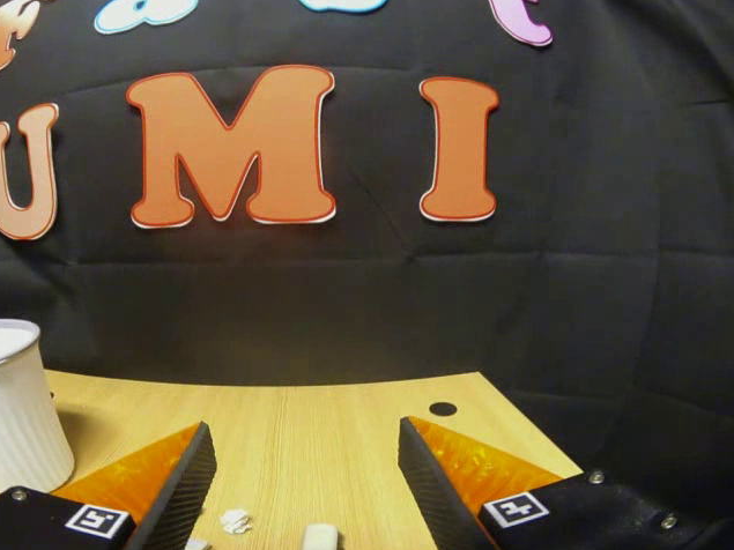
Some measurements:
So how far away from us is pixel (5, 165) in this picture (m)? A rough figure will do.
Pixel (5, 165) sits about 0.47 metres away.
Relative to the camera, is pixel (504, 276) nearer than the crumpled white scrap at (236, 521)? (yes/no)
no
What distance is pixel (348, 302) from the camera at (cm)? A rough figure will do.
Somewhere near 66 centimetres.
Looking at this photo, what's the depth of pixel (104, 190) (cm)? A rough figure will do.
Looks like 53 centimetres.
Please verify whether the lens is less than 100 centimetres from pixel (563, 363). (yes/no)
yes
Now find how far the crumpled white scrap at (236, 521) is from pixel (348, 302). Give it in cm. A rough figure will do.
About 44 centimetres.
